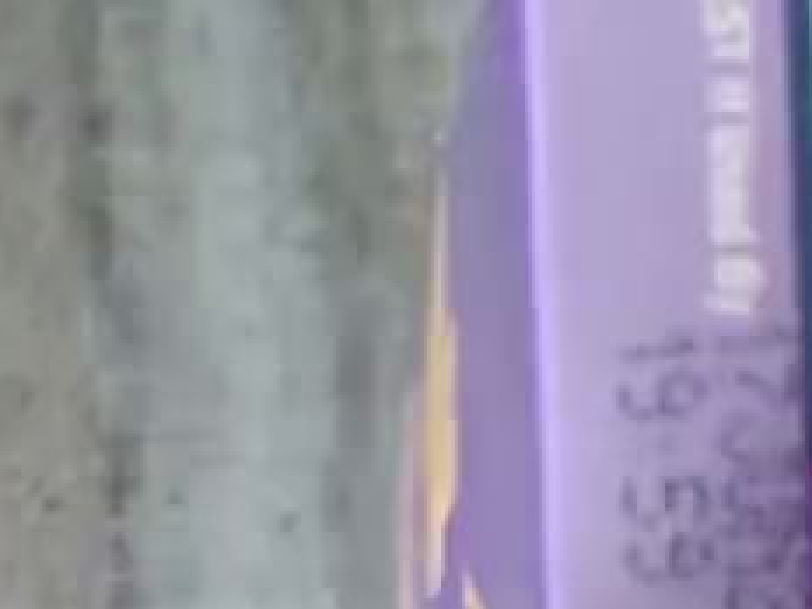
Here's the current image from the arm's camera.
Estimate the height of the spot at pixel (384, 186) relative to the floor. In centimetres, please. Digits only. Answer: 0.0
